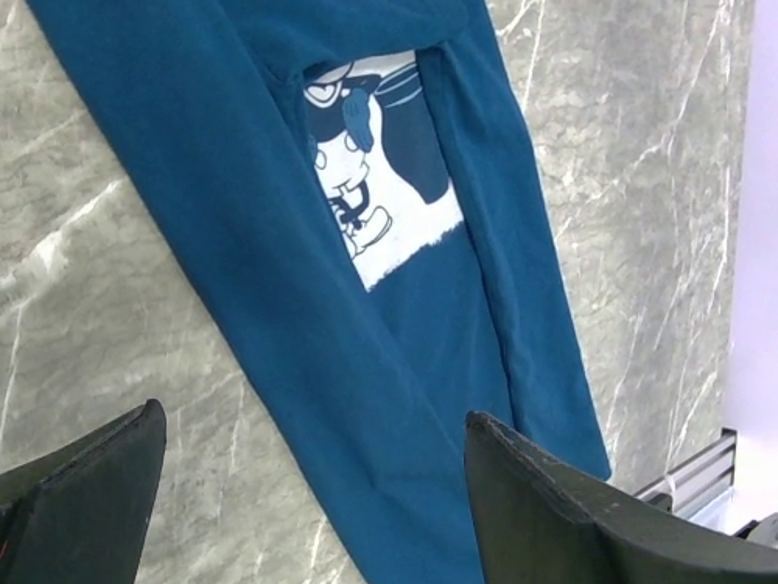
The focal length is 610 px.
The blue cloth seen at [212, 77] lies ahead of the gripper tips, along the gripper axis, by one hundred seventy-one millimetres.
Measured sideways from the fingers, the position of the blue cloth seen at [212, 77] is forty-nine millimetres left.
